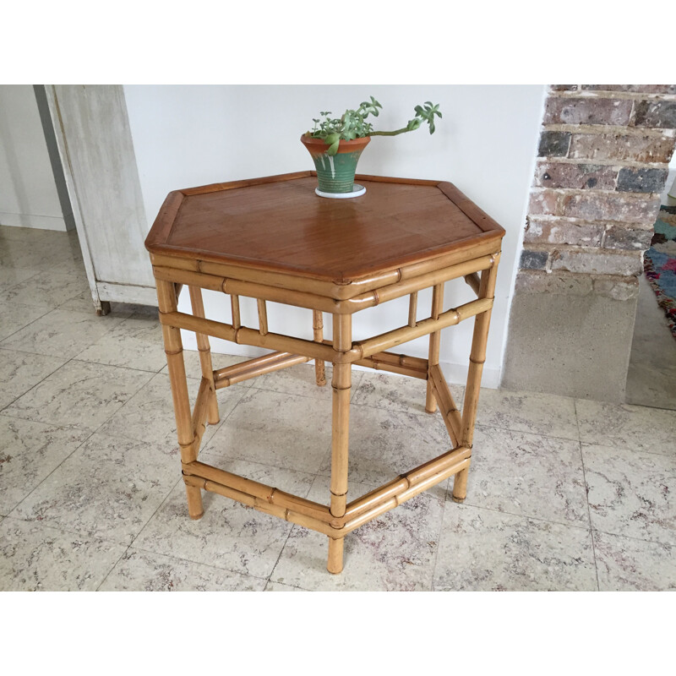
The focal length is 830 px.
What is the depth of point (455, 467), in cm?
153.6
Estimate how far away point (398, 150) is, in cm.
175.1
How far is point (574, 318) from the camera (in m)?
1.82
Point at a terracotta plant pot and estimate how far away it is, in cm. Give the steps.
Location: (335, 164)
Edges: (323, 139), (348, 193)
Apparent span = sqrt((348 - 323)^2 + (193 - 139)^2) = 60 px
Actual span ≈ 10.9 cm
Distance = focal length * actual span / apparent span = 830 * 10.9 / 60 = 150.8 cm
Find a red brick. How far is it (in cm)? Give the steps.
Location: (609, 207)
Edges: (560, 204), (656, 209)
Apparent span = sqrt((656 - 560)^2 + (209 - 204)^2) = 96 px
Actual span ≈ 19.7 cm
Distance = focal length * actual span / apparent span = 830 * 19.7 / 96 = 170.3 cm
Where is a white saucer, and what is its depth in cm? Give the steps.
Location: (342, 195)
Edges: (318, 194), (365, 191)
Apparent span = sqrt((365 - 318)^2 + (194 - 191)^2) = 47 px
Actual span ≈ 9.0 cm
Distance = focal length * actual span / apparent span = 830 * 9.0 / 47 = 158.9 cm
